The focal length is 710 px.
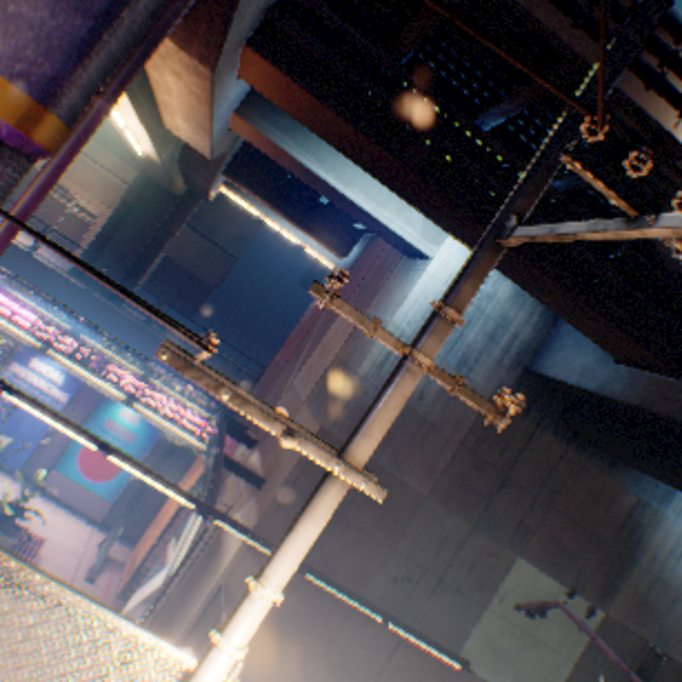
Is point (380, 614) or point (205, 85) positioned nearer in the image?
point (205, 85)

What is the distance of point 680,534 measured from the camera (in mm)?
19421

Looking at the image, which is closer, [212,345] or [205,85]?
[212,345]

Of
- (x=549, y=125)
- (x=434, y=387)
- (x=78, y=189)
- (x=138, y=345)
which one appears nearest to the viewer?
(x=549, y=125)

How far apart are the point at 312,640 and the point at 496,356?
8130 millimetres

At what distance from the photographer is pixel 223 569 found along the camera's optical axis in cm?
1731

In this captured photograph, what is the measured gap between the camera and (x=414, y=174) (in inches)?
454

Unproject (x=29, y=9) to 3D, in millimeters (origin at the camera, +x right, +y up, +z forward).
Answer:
(-2870, 3084, 6417)

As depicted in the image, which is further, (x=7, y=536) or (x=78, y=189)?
(x=78, y=189)

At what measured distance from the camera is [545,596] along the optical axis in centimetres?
1889

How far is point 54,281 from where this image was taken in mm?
27132

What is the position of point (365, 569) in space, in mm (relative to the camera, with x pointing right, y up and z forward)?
(633, -5423, 17907)

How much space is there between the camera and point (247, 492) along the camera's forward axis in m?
19.7

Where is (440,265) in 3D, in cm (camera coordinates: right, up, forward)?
(249, 194, 1734)

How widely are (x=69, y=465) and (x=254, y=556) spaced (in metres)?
13.3

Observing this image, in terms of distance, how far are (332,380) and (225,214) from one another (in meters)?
31.7

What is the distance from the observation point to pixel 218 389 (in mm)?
4763

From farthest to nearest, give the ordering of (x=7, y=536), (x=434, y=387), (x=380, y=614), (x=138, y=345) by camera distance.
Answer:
(x=138, y=345), (x=7, y=536), (x=434, y=387), (x=380, y=614)

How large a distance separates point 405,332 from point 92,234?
3498 centimetres

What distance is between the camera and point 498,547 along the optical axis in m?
18.5

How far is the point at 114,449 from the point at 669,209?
37.2ft

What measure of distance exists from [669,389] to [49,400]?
22348mm

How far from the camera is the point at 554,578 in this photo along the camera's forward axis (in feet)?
61.9
